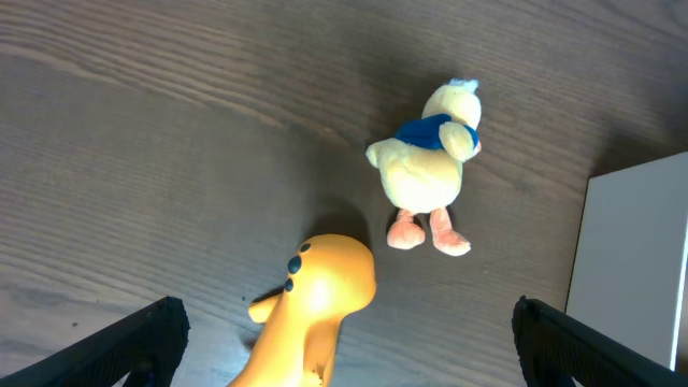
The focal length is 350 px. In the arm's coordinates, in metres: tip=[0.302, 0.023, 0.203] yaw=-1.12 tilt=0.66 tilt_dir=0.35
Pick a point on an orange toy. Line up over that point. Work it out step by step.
Orange toy: at (330, 285)
Where the gripper would land: (327, 284)
Offset right in the image ≈ 0.002 m
Offset up in the image ≈ 0.000 m
Image right, in the arm's axes = (cos(yaw), sin(yaw)) = (cos(-1.12), sin(-1.12)) = (0.436, -0.900)
Image up, in the arm's axes = (-sin(yaw), cos(yaw)) = (0.900, 0.436)
Move = offset right · image right + offset up · image up = 0.002 · (0.436, -0.900) + 0.000 · (0.900, 0.436) = (0.001, -0.002) m
Goal = tip + move = (0.302, 0.023) + (0.001, -0.002) = (0.303, 0.021) m
Length of the move = √(0.001² + (-0.002)²) = 0.002 m
Lined up before moving (within 0.02 m)? 0.002 < 0.02, so yes
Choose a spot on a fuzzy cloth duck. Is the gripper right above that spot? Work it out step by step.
Fuzzy cloth duck: at (419, 159)
Where the gripper would land: (327, 284)
Offset right in the image ≈ 0.068 m
Offset up in the image ≈ 0.092 m
Image right, in the arm's axes = (cos(yaw), sin(yaw)) = (cos(-1.12), sin(-1.12)) = (0.436, -0.900)
Image up, in the arm's axes = (-sin(yaw), cos(yaw)) = (0.900, 0.436)
Move = offset right · image right + offset up · image up = 0.068 · (0.436, -0.900) + 0.092 · (0.900, 0.436) = (0.112, -0.021) m
Goal = tip + move = (0.302, 0.023) + (0.112, -0.021) = (0.414, 0.002) m
Length of the move = √(0.112² + (-0.021)²) = 0.114 m
Lined up (within 0.02 m)? 0.114 ≥ 0.02, so no
